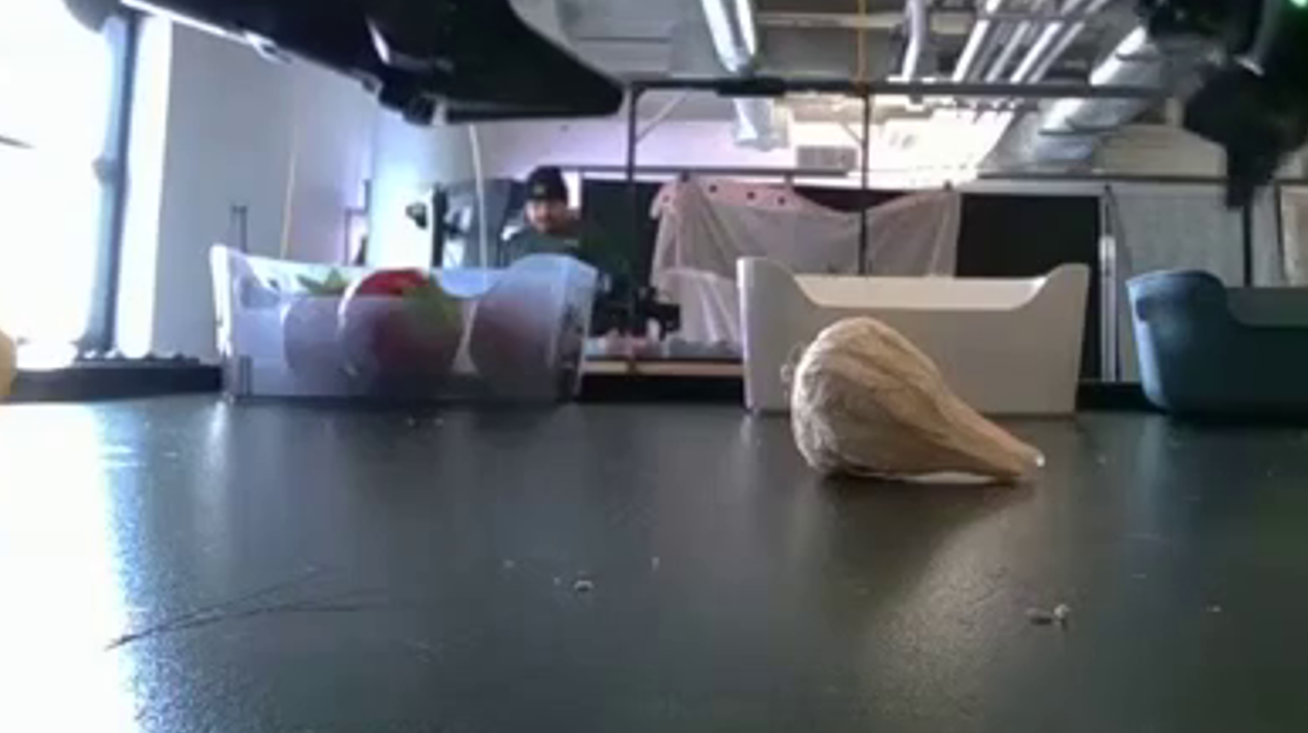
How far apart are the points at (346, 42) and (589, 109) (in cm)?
10.1
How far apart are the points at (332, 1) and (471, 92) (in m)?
0.062
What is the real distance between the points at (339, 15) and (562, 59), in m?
0.088
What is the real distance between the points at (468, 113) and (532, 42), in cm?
4.9
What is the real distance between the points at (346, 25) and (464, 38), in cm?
4.8
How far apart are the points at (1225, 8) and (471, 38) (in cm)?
37.3
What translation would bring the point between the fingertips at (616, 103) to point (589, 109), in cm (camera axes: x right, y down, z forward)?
-1.0, 0.4, -0.9
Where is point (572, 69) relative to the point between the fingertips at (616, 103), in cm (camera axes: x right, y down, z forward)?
-1.5, -1.2, -2.0
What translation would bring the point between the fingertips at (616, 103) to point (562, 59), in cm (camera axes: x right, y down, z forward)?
-1.9, -1.6, -2.3
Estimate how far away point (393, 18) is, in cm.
38.0
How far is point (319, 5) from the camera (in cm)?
43.4
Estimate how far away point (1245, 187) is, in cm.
62.0
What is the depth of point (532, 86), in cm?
46.6
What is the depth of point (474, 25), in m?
0.439
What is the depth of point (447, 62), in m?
0.441
